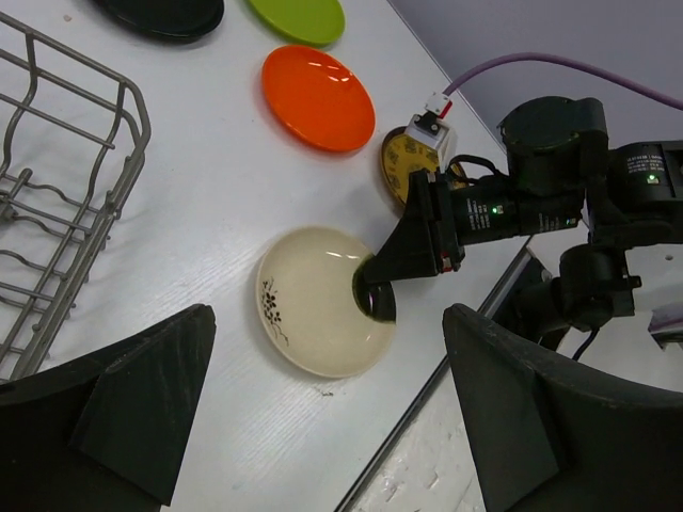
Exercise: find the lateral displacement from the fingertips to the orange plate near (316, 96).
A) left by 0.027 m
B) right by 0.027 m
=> A) left by 0.027 m
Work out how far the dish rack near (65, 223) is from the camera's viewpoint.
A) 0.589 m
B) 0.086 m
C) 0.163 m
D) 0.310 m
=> D) 0.310 m
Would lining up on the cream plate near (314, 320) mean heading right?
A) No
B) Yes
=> A) No
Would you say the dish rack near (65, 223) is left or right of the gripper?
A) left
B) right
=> A) left
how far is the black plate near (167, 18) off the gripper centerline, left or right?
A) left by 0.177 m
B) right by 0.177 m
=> A) left by 0.177 m
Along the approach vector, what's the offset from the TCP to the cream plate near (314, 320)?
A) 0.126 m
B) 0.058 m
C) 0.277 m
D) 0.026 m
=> A) 0.126 m
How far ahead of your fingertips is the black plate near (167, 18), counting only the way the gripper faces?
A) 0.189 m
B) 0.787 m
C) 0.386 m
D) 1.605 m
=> C) 0.386 m
